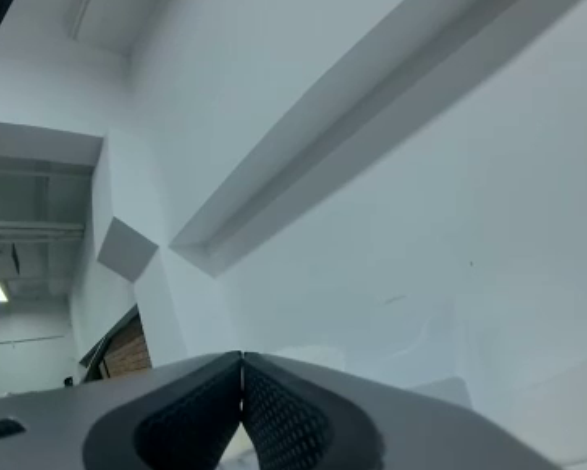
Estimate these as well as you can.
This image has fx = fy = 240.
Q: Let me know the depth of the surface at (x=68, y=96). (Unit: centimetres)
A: ~82.8 centimetres.
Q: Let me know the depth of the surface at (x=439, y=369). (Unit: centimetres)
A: ~46.1 centimetres.
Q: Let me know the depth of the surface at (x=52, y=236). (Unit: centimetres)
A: ~208.0 centimetres.
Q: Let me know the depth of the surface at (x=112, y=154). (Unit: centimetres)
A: ~82.7 centimetres.
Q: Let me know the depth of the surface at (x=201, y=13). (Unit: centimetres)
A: ~73.5 centimetres.
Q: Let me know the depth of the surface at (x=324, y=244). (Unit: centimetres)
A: ~63.6 centimetres.
